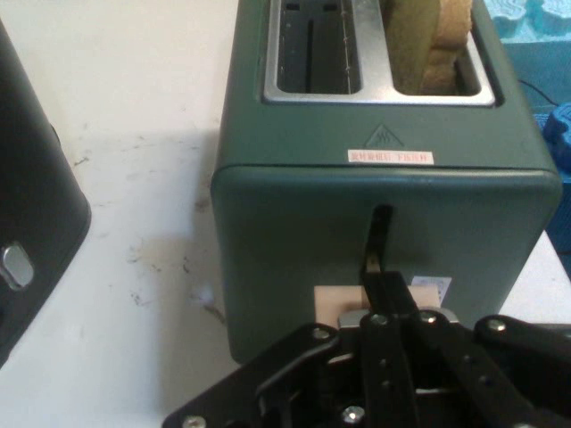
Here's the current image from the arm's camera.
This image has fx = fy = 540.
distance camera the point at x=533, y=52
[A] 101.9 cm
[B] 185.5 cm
[A] 101.9 cm
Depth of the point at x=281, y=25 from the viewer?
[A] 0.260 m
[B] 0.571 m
[A] 0.260 m
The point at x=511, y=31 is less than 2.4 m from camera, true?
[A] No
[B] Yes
[B] Yes
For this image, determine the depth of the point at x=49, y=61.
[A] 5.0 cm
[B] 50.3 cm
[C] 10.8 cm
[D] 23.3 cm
[B] 50.3 cm
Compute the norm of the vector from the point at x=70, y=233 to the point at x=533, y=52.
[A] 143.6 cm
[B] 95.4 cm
[B] 95.4 cm
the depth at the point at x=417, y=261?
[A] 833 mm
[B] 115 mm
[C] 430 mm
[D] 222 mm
[D] 222 mm
